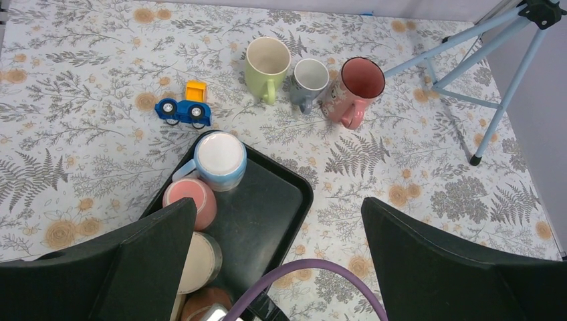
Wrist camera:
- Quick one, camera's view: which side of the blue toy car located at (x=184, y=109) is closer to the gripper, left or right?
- right
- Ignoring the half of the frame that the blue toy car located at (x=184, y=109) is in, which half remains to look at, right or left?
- right
